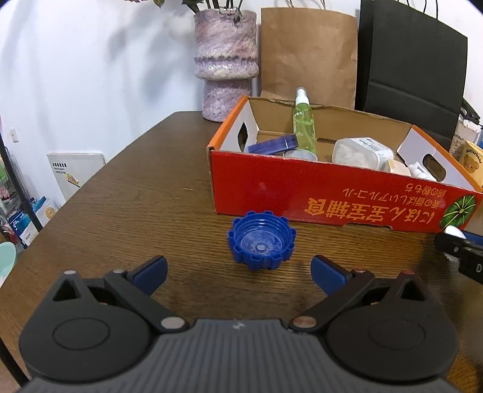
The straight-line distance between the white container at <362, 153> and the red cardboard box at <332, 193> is 126 millimeters.
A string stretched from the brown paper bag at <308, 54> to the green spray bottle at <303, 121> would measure 192 millimeters.
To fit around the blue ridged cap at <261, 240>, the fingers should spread 53 millimeters.
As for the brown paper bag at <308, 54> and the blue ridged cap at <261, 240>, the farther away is the brown paper bag.
